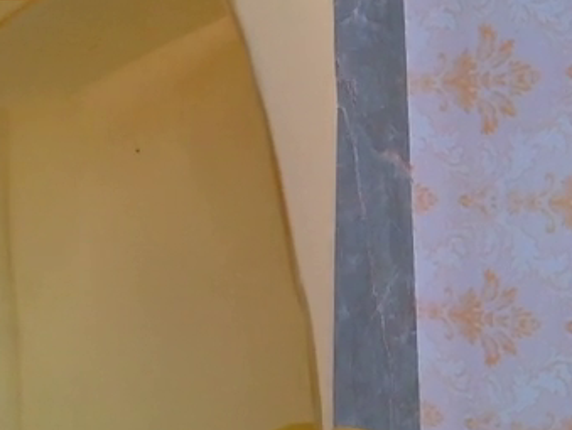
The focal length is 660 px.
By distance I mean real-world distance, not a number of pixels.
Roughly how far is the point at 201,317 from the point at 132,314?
0.017 m

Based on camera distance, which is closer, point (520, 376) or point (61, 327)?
point (61, 327)

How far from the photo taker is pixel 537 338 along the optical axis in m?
0.379

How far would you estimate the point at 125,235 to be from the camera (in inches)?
5.75

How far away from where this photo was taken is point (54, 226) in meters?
0.151

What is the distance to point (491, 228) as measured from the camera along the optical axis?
0.382m

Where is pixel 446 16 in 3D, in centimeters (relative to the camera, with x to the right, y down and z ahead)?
(9.3, -11.5, 37.5)

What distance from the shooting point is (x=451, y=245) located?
399 mm

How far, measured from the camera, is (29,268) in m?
0.155

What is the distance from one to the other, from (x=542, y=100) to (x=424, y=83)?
2.72 inches

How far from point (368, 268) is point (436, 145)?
0.324ft

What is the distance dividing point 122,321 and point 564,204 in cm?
28.4

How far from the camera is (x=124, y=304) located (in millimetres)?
148

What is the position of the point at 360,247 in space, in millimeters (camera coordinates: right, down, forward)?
(37, 16, 330)

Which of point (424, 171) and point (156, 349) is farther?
point (424, 171)

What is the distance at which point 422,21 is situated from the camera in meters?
0.379

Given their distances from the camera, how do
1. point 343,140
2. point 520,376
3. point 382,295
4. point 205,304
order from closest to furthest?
point 205,304
point 343,140
point 382,295
point 520,376
